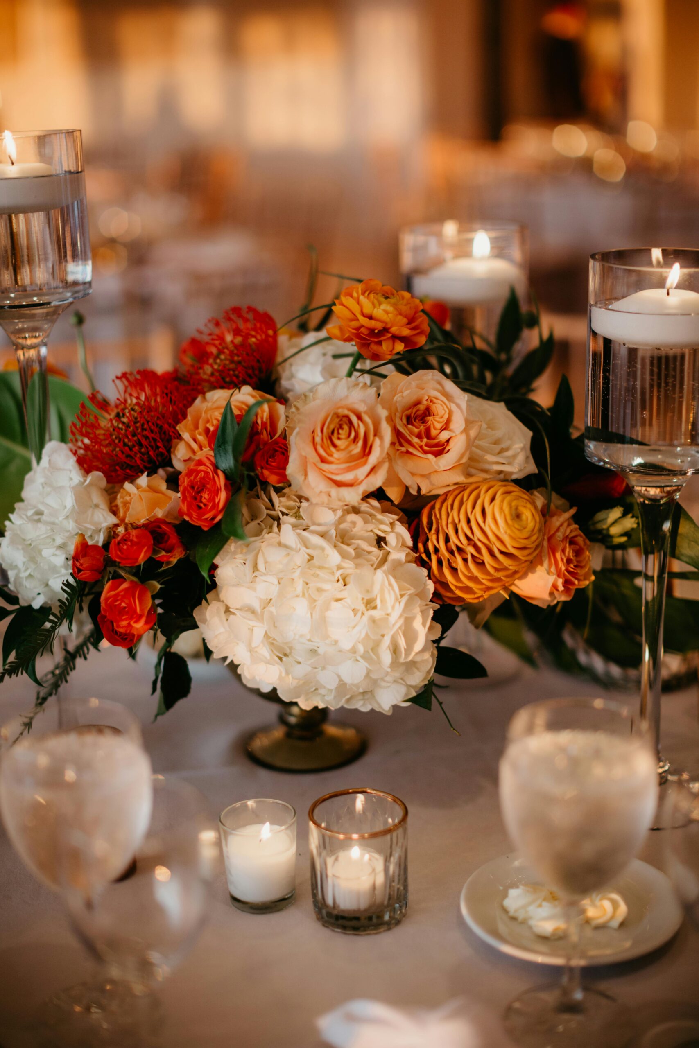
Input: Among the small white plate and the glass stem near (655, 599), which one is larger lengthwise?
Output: the glass stem
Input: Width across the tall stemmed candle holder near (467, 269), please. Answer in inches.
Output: 4.6 inches
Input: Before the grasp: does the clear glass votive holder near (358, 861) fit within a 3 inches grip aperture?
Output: yes
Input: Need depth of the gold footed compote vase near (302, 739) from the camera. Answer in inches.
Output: 47.2 inches
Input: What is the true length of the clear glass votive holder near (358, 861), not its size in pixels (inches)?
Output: 3.5 inches
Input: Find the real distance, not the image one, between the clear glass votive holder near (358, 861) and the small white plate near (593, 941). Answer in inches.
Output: 5.9 inches
